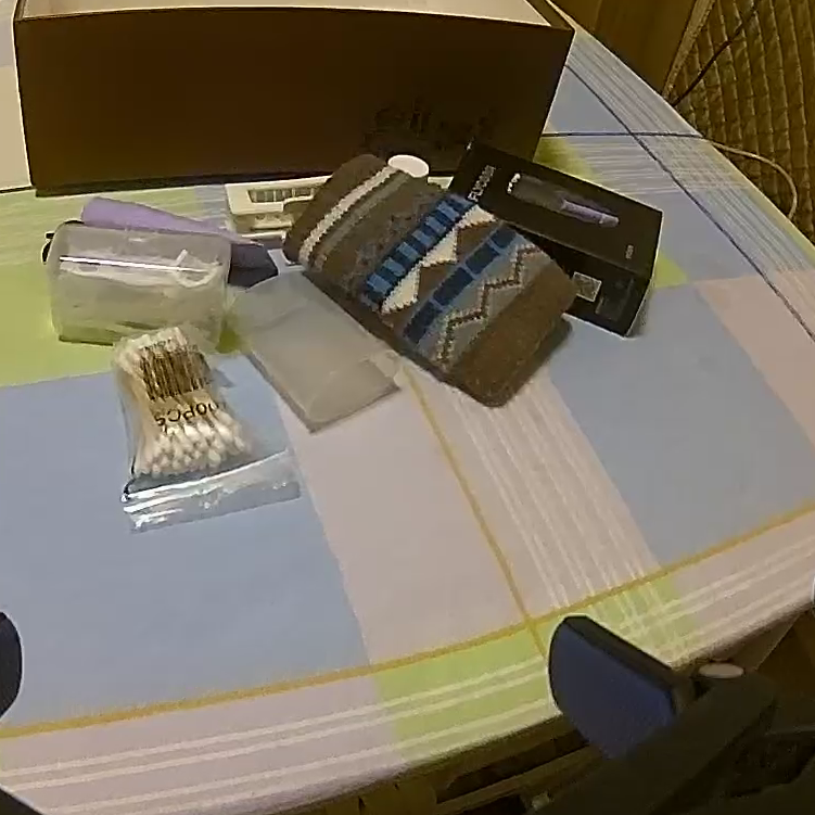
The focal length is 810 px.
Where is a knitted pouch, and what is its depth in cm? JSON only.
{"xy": [433, 278], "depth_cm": 39.8}
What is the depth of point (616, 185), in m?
0.545
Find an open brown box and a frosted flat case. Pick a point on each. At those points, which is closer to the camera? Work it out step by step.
Open brown box: pixel (287, 66), depth: about 44.0 cm
Frosted flat case: pixel (325, 360), depth: about 39.2 cm
Depths: 39.2 < 44.0
Closer: frosted flat case
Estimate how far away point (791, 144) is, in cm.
89.1
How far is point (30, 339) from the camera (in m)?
0.401
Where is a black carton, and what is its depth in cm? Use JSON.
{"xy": [568, 237], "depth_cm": 42.2}
